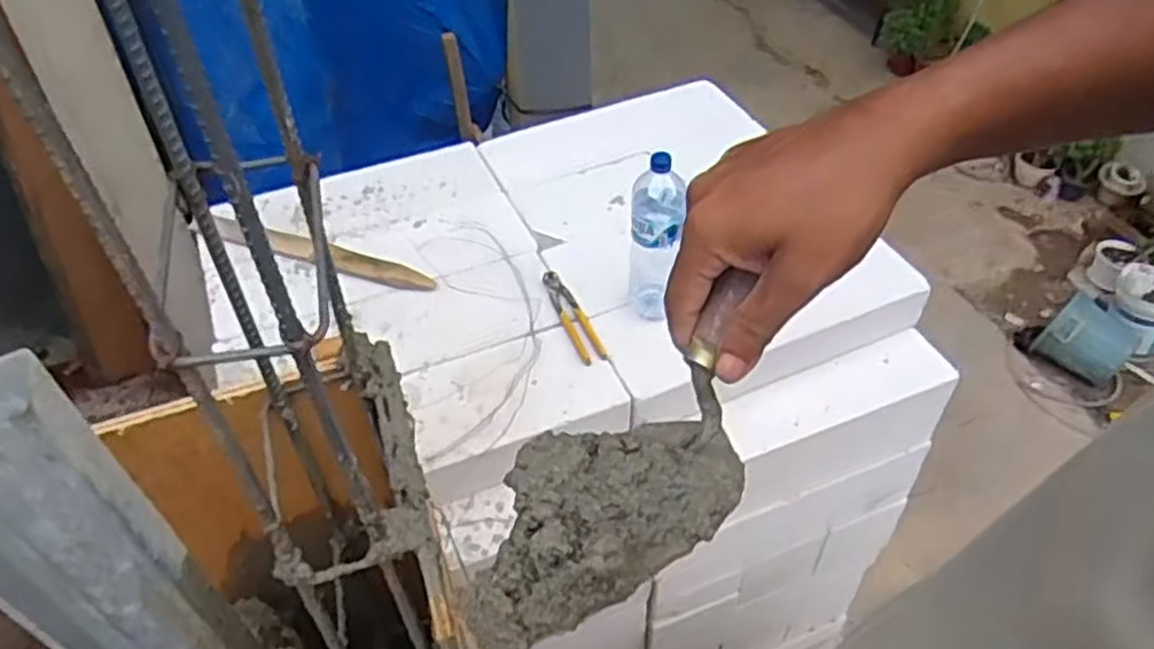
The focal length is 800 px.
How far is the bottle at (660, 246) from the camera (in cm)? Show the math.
Edge pixels: (660, 150), (649, 320)
True size across the line of sight ~ 27.5 cm
Apparent size = sqrt((660 - 649)**2 + (320 - 150)**2) = 170 px
Distance from the camera = focal length * true size / apparent size = 800 * 27.5 / 170 = 129.4 cm
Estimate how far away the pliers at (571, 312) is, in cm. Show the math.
Edge pixels: (549, 270), (599, 358)
True size across the line of sight ~ 17.6 cm
Apparent size = sqrt((599 - 549)**2 + (358 - 270)**2) = 101 px
Distance from the camera = focal length * true size / apparent size = 800 * 17.6 / 101 = 139.4 cm
